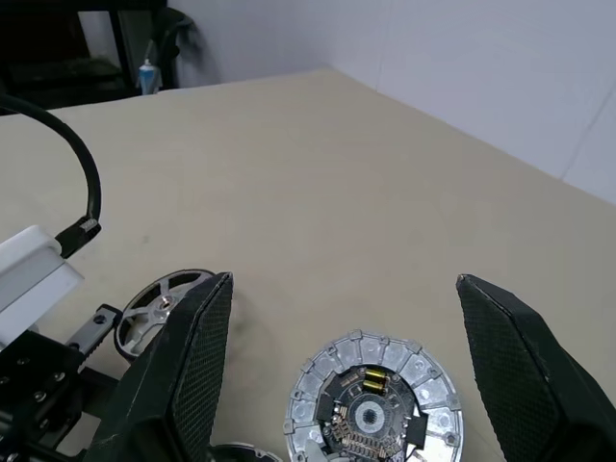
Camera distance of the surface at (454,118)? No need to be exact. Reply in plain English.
Looks like 23 inches.
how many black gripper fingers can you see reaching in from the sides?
there are two black gripper fingers.
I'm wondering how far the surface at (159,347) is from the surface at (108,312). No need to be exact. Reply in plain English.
It's about 6 inches.
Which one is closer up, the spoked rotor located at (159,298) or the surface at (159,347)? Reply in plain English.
The surface at (159,347), I think.
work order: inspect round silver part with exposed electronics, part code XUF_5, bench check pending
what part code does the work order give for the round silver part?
the part code is XUF_5.
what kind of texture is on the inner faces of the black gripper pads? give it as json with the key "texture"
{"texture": "fine grid of small bumps"}
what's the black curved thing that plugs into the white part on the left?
it's a black cable.
